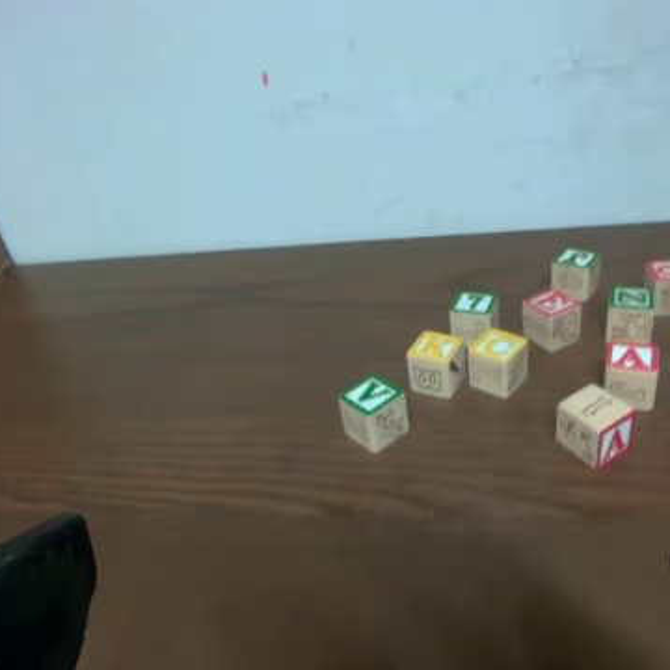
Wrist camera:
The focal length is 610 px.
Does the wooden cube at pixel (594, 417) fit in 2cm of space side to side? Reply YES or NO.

NO.

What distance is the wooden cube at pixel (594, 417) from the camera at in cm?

Around 32.5cm.

